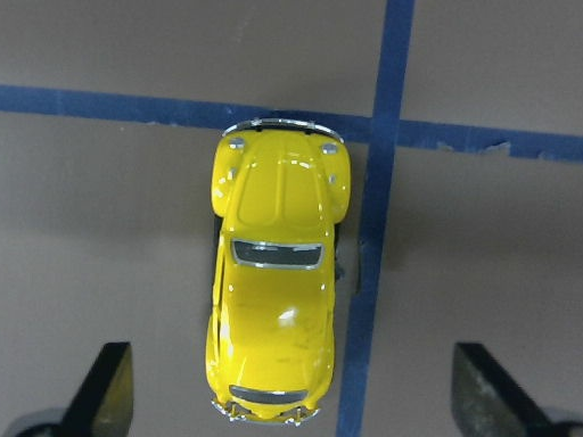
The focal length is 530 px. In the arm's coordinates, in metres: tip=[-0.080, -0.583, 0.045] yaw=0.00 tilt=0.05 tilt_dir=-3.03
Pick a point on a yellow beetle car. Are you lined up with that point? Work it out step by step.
Yellow beetle car: at (273, 288)
Going straight down, the gripper lands at: (288, 344)
Offset right in the image ≈ -0.004 m
Offset up in the image ≈ 0.018 m
Image right, in the arm's axes = (cos(yaw), sin(yaw)) = (cos(0.00), sin(0.00)) = (1.000, 0.000)
Image up, in the arm's axes = (-sin(yaw), cos(yaw)) = (0.000, 1.000)
Move = offset right * image right + offset up * image up = -0.004 * (1.000, 0.000) + 0.018 * (0.000, 1.000) = (-0.004, 0.018) m
Target = tip + move = (-0.080, -0.583) + (-0.004, 0.018) = (-0.084, -0.565) m
Distance to move = sqrt((-0.004)^2 + 0.018^2) = 0.018 m
Lined up (within 0.02 m)? 0.018 < 0.02, so yes
